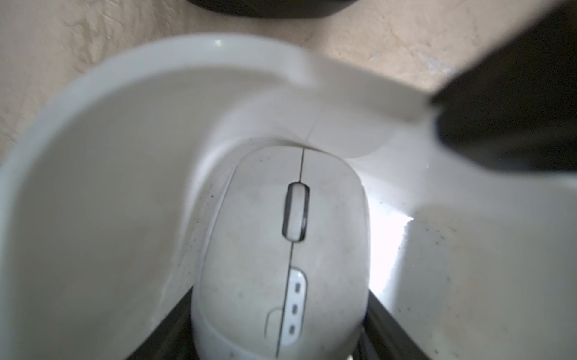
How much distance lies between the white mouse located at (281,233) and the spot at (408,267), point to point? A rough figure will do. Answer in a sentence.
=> Taking depth into account, the white mouse located at (281,233) and the spot at (408,267) are 70 mm apart.
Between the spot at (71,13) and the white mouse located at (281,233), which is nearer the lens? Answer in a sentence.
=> Comparing the white mouse located at (281,233) and the spot at (71,13), the smaller distance from the camera belongs to the white mouse located at (281,233).
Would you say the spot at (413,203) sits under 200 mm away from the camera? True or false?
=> true
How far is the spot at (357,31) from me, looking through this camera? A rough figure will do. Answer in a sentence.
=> From where the picture was taken, the spot at (357,31) is about 90 mm away.
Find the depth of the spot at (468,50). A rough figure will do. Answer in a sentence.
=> The camera's distance to the spot at (468,50) comes out to 89 mm.
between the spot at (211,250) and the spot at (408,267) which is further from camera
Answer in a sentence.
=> Between the spot at (211,250) and the spot at (408,267), the greater distance from the camera belongs to the spot at (408,267).
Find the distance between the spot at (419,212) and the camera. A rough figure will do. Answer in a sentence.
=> The camera's distance to the spot at (419,212) comes out to 92 mm.
